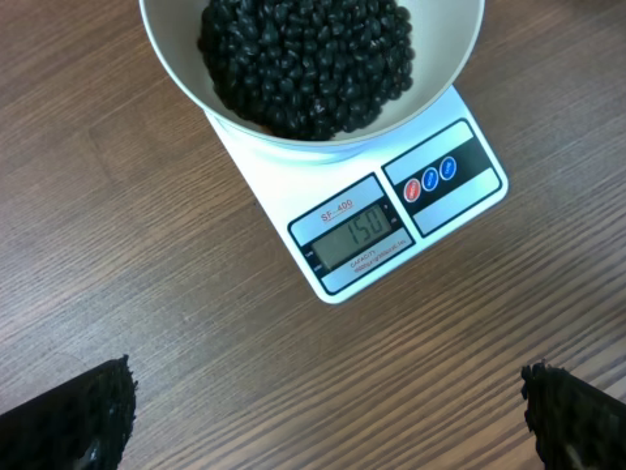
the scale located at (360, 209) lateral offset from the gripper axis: Right 1.4cm
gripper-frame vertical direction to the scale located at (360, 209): Down
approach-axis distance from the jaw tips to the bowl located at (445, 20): 19.7cm
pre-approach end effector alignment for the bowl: Right 6.0cm, then up 7.7cm
